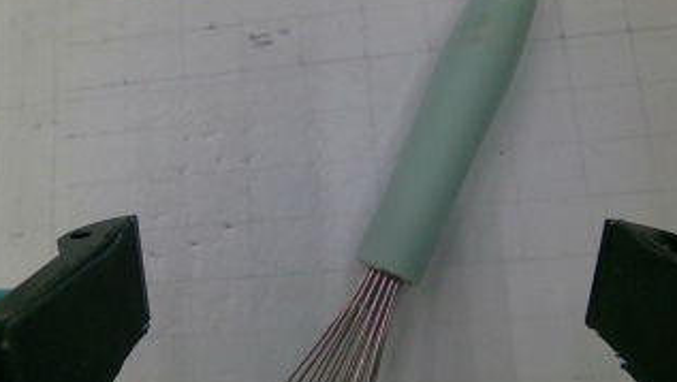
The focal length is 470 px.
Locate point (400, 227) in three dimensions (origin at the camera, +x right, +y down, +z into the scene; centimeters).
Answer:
(1.9, 1.1, 14.4)

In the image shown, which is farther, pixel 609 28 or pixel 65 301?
pixel 609 28

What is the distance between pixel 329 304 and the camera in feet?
0.546

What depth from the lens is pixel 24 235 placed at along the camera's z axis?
6.99 inches

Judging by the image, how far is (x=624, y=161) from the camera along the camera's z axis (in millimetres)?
169

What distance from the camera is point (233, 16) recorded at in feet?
0.613

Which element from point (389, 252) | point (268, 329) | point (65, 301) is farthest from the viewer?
point (268, 329)

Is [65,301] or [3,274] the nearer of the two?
[65,301]

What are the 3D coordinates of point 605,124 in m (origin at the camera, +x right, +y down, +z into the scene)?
(0.096, -0.024, 0.171)

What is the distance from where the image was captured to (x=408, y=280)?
14.1cm

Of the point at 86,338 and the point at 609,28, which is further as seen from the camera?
the point at 609,28

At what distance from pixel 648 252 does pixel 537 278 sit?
86mm

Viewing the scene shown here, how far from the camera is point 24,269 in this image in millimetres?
175

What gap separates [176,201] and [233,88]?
0.162ft

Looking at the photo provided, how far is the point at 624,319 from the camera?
0.285ft

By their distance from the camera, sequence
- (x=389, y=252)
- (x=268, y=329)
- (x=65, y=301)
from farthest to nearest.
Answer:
(x=268, y=329) → (x=389, y=252) → (x=65, y=301)

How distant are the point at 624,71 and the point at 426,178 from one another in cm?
9.0

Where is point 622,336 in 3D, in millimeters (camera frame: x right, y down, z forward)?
(53, 27, 87)

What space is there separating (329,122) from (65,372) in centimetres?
13.1

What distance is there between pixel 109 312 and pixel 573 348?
0.149 metres

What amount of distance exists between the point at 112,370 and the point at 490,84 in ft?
0.441

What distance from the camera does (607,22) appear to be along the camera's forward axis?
17.7 centimetres

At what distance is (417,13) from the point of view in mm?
183
